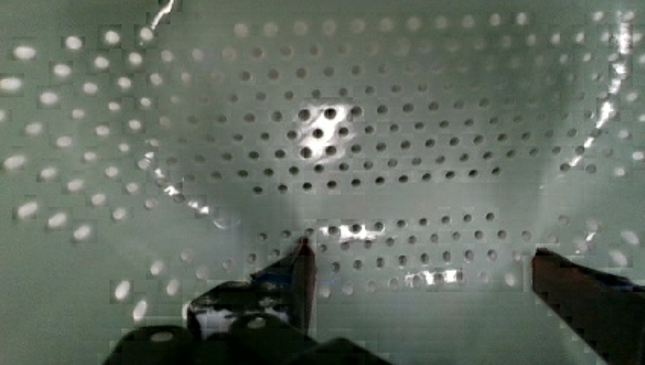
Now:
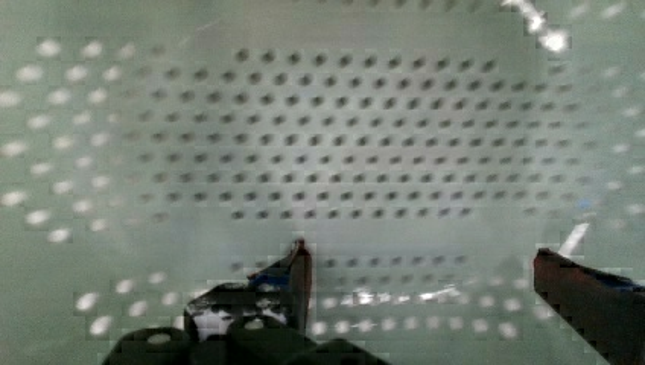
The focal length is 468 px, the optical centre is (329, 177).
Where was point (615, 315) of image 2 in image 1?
on the gripper
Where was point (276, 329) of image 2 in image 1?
on the gripper
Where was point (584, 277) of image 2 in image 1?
on the gripper
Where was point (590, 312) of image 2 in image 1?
on the gripper
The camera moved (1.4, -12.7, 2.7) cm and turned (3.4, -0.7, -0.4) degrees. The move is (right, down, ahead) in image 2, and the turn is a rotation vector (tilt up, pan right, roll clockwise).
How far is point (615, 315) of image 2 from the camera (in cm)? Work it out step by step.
In image 1: it moves with the camera, so can't triangulate
Depth ≈ 12.5 cm
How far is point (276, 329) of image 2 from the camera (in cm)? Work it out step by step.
In image 1: it moves with the camera, so can't triangulate
Depth ≈ 10.1 cm
